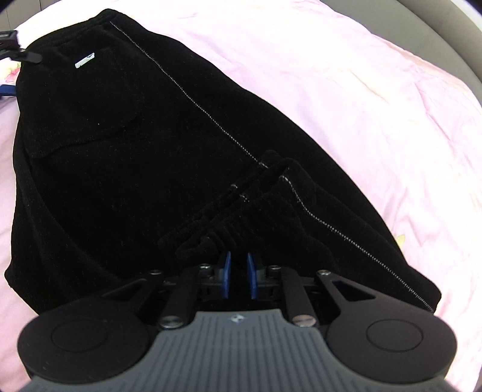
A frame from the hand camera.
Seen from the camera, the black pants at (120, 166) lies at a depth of 16.1 centimeters.
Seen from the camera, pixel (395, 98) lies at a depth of 35.5 centimeters.
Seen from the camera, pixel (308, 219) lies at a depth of 16.1 centimeters.
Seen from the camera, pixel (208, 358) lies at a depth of 4.3 centimeters.
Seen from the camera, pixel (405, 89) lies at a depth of 40.3 centimeters.
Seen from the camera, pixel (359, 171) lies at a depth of 23.5 centimeters.
